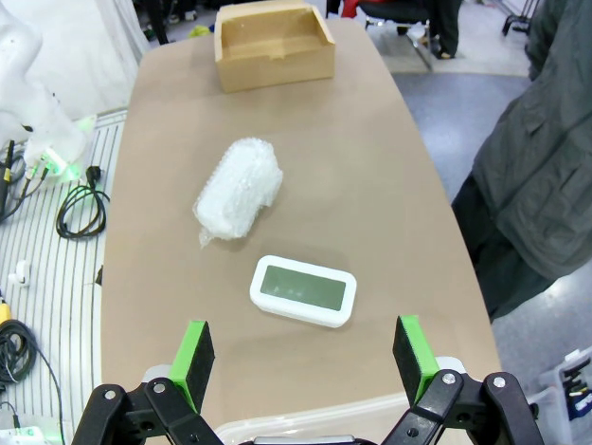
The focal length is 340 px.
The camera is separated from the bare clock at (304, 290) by 17.4 in.
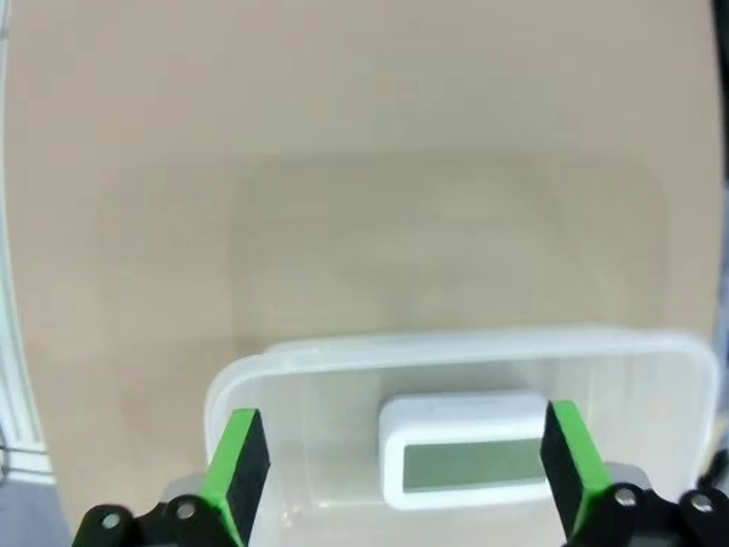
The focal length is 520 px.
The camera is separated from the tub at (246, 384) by 11.0 in.
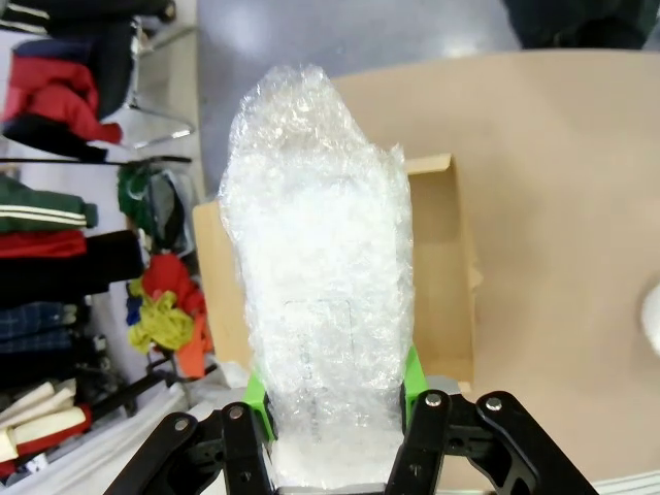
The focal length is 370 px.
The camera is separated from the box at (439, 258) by 17.0 in.
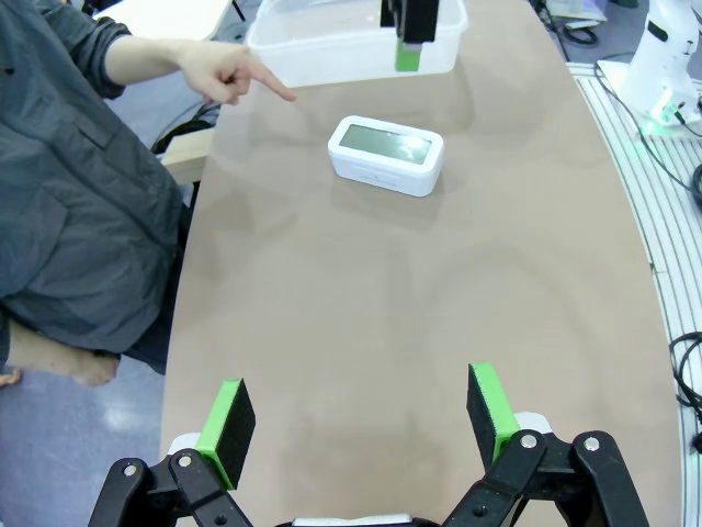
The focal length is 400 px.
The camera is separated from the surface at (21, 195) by 13.1 in.
